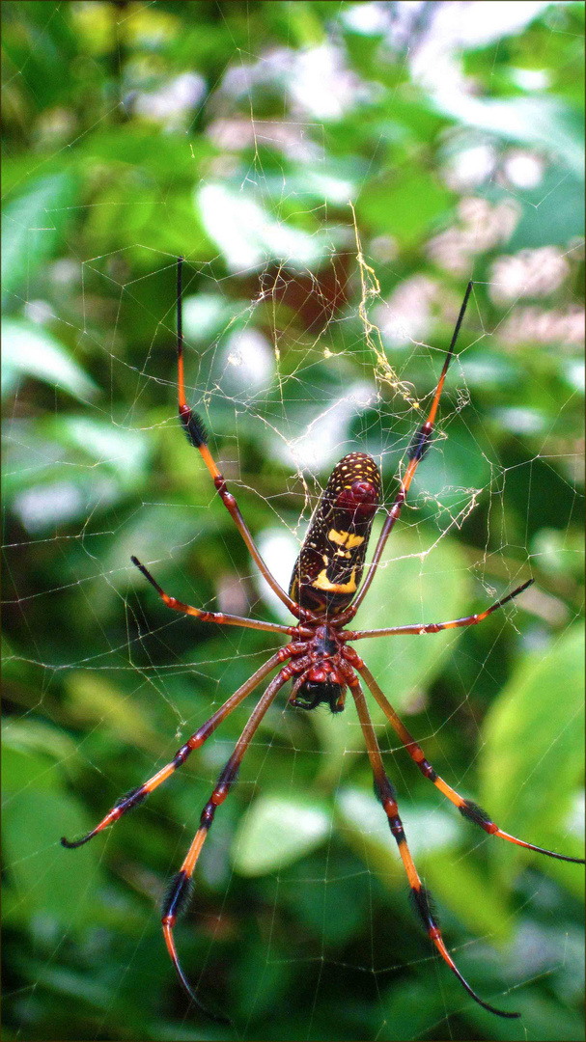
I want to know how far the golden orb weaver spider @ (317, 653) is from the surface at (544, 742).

0.043 m.

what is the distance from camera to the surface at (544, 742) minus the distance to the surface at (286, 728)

-0.052 m.

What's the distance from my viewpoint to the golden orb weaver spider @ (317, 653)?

0.145 m.

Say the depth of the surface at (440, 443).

0.133 m.

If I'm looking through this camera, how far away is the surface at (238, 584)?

0.164 m.

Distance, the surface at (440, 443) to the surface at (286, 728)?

0.061 m.

